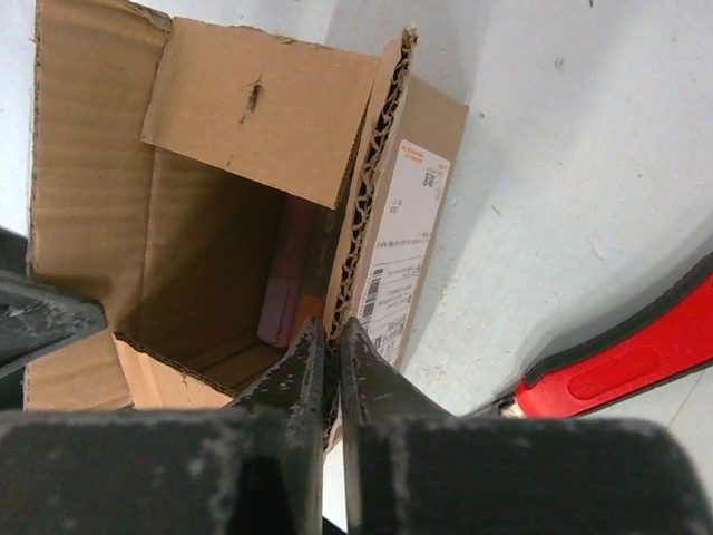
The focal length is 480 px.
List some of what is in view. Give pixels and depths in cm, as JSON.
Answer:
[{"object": "box", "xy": [93, 167], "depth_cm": 18.5}]

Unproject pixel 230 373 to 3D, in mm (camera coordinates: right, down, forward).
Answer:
(-69, 58, 258)

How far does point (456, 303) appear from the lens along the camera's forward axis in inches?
10.99

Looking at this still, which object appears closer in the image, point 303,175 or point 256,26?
point 303,175

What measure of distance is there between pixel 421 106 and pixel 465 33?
9.9cm

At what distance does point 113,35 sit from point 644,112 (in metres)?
0.234

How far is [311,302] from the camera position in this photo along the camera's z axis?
0.996 feet

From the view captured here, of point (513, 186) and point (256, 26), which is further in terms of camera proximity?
point (256, 26)

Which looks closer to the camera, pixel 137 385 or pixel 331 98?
pixel 331 98

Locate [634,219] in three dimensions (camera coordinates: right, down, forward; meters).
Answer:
(0.136, -0.024, 0.239)

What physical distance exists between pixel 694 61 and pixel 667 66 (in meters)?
0.010

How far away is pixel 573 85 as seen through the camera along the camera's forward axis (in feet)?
0.785

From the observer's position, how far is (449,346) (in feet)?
0.935

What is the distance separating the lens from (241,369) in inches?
10.53

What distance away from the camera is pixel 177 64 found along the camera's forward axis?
18.6 centimetres

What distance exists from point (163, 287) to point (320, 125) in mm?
120

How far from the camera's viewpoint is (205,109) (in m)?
0.180

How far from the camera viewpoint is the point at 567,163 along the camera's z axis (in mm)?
246
